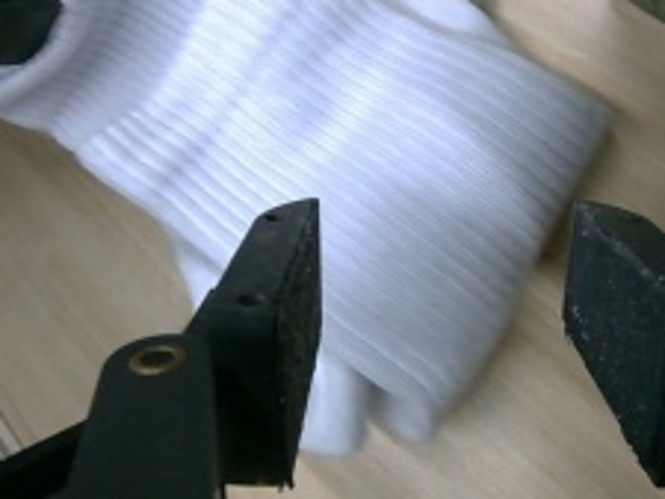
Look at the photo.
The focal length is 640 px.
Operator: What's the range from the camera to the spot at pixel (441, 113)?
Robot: 0.119 m.
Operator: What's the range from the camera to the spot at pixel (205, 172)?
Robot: 0.159 m.
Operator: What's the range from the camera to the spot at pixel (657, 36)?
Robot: 0.137 m.
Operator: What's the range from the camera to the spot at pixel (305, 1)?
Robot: 0.148 m.
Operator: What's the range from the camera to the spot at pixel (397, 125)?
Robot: 0.120 m.
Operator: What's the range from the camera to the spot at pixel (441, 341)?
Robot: 0.119 m.
